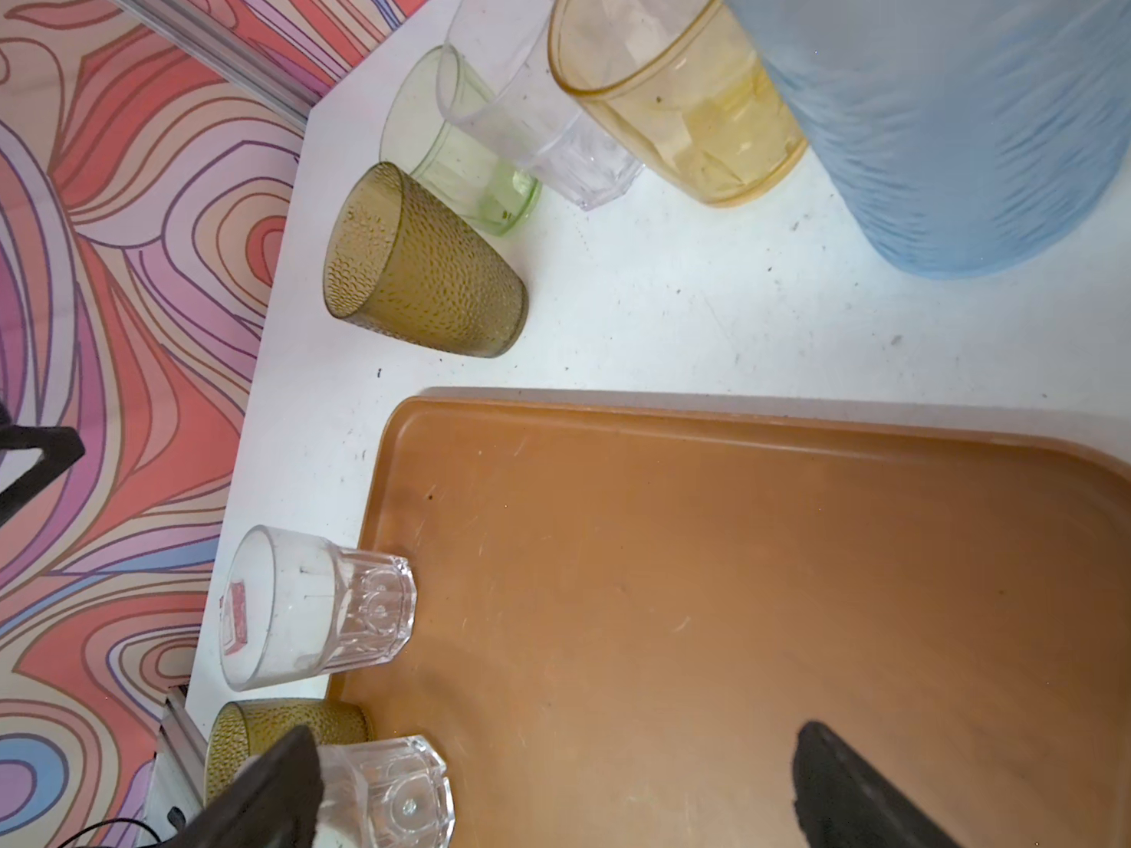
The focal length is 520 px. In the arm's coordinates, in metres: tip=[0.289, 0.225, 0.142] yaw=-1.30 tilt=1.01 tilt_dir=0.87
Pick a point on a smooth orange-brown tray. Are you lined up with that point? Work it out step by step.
Smooth orange-brown tray: pixel (687, 583)
Where the gripper would land if it went straight down: (776, 692)
Gap right in the image ≈ -0.030 m
Gap up in the image ≈ 0.037 m
Image right, in the arm's axes = (cos(yaw), sin(yaw)) = (cos(-1.30), sin(-1.30)) = (0.267, -0.964)
Image up, in the arm's axes = (-sin(yaw), cos(yaw)) = (0.964, 0.267)
Move = gap right * image right + gap up * image up = -0.030 * (0.267, -0.964) + 0.037 * (0.964, 0.267) = (0.028, 0.039) m
Target = tip + move = (0.289, 0.225) + (0.028, 0.039) = (0.317, 0.264) m
Distance to move = sqrt(0.028^2 + 0.039^2) = 0.048 m
Lined up (within 0.02 m)? 0.048 >= 0.02, so no
